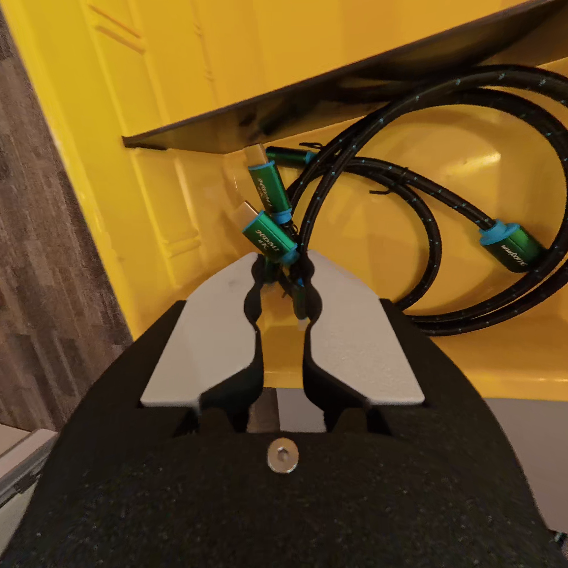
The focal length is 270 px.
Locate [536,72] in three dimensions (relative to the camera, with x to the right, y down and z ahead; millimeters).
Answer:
(92, -77, 93)

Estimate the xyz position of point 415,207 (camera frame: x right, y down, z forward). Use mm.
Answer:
(73, -43, 146)

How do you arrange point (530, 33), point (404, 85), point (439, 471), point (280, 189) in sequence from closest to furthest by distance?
point (439, 471), point (530, 33), point (404, 85), point (280, 189)

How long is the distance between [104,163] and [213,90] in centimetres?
9.7

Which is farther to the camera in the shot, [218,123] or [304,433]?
[218,123]

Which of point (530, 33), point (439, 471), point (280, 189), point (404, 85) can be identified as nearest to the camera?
point (439, 471)

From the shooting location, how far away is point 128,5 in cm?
11.2

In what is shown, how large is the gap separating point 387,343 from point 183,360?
0.058 m

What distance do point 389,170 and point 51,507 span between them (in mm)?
164

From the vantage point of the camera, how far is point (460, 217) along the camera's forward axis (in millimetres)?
151

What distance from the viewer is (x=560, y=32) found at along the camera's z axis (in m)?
0.081

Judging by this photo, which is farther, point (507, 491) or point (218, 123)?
point (218, 123)

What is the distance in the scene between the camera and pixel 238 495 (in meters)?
0.046

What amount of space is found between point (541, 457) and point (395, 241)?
0.184m

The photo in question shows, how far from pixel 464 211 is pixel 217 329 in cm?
13.6

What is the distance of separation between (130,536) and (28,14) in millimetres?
142

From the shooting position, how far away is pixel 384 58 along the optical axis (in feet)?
0.245

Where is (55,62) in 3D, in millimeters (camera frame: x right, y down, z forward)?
(-78, -76, 88)

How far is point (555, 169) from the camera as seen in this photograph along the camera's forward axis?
0.427 ft

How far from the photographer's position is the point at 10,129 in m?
1.312

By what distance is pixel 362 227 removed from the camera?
0.168 m

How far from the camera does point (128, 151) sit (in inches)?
4.38

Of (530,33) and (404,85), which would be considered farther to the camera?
(404,85)
